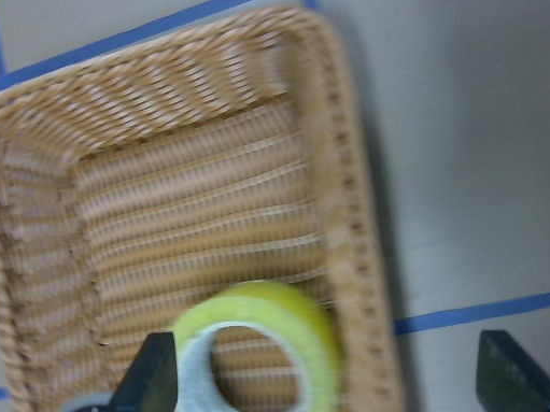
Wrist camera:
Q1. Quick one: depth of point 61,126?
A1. 33.5 cm, roughly.

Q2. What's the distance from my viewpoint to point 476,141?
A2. Around 30.3 cm.

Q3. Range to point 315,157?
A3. 30.6 cm, roughly.

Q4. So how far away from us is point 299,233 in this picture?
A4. Roughly 32.4 cm.

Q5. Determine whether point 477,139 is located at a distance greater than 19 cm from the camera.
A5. Yes

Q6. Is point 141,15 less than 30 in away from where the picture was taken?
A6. Yes

